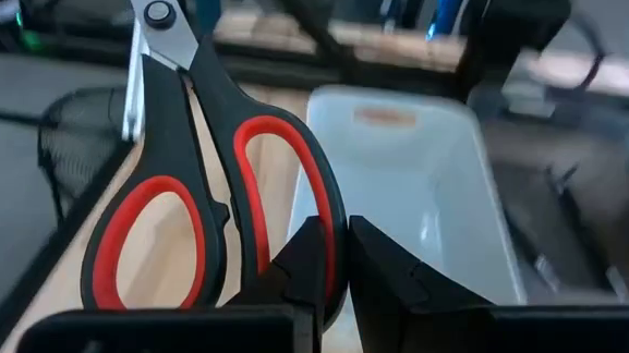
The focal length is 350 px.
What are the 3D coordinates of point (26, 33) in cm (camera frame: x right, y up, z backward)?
(-37.7, 18.8, -45.2)

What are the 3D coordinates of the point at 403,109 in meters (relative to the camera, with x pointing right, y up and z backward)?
(0.074, 0.056, -0.294)

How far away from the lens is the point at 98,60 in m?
0.451

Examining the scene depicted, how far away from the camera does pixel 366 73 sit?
40.7 centimetres

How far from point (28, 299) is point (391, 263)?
0.293m

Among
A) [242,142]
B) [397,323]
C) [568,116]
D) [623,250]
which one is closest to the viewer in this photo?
[397,323]

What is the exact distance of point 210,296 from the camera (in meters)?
0.092

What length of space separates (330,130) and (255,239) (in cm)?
21.7

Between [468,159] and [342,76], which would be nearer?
[468,159]

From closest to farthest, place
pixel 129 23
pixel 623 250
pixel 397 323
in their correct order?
pixel 397 323, pixel 623 250, pixel 129 23

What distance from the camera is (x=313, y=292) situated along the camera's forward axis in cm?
6.3

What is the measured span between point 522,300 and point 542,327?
198 millimetres

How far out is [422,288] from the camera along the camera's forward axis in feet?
0.213

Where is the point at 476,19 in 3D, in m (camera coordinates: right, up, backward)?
(0.162, 0.157, -0.352)

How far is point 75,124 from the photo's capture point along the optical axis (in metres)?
0.372

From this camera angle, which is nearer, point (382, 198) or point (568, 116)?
point (382, 198)

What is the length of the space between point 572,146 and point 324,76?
0.282 meters

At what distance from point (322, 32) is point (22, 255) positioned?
0.336 meters

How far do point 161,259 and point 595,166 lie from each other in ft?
1.382

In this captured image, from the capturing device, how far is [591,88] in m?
0.469

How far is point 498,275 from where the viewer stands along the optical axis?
0.707ft

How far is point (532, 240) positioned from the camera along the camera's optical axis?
0.313 meters

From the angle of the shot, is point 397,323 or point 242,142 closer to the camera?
point 397,323
